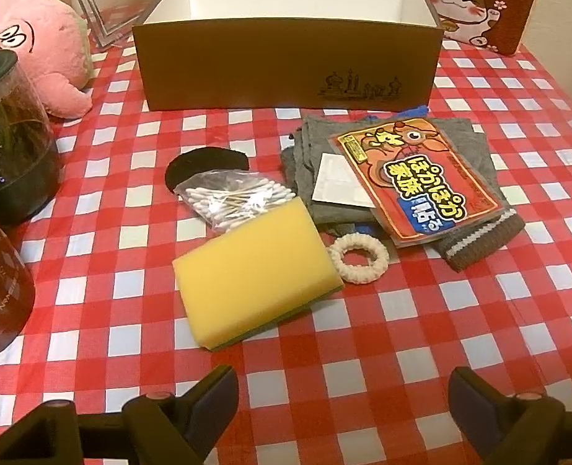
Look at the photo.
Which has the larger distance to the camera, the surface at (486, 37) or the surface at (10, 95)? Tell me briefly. The surface at (486, 37) is the farther one.
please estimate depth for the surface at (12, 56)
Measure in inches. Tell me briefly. 14.5 inches, roughly.
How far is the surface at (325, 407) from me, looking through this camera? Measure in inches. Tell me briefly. Approximately 11.9 inches.
